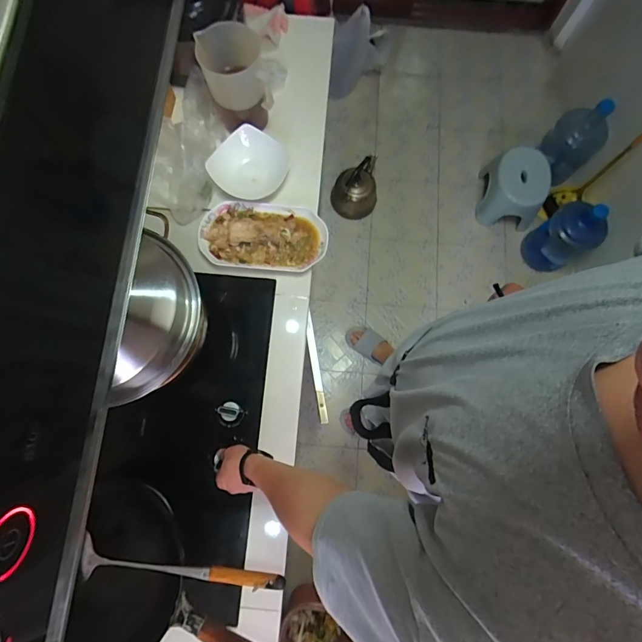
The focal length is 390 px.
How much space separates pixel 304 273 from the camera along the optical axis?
0.91 metres

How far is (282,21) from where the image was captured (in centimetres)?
105.9

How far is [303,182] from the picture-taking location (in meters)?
1.08

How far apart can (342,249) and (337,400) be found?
67.0 centimetres

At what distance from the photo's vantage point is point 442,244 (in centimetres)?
171.4

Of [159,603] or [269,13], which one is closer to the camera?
[159,603]

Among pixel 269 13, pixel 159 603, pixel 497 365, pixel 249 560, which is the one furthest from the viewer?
pixel 269 13

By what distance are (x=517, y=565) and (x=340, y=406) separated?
55.70 inches

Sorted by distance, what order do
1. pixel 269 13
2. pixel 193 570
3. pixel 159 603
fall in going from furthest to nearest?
1. pixel 269 13
2. pixel 159 603
3. pixel 193 570

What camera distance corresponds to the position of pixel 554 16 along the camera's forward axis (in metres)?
1.96

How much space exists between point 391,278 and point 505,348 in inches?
56.46

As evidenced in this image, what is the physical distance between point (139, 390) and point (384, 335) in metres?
1.18

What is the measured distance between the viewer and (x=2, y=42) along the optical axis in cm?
9.2

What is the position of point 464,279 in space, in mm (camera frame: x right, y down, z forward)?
(606, -175, 1627)

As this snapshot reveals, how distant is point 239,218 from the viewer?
92.4 cm

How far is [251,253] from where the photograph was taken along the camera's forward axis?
2.980 feet

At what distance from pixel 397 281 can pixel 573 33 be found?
1.63 meters

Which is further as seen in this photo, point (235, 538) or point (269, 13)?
point (269, 13)

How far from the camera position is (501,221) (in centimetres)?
178.4

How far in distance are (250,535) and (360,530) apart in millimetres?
506

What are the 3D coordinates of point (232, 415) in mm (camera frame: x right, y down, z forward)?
(-192, 203, 831)

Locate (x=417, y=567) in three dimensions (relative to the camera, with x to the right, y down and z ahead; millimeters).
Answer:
(68, 174, 271)

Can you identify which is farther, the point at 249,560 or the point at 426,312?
the point at 426,312
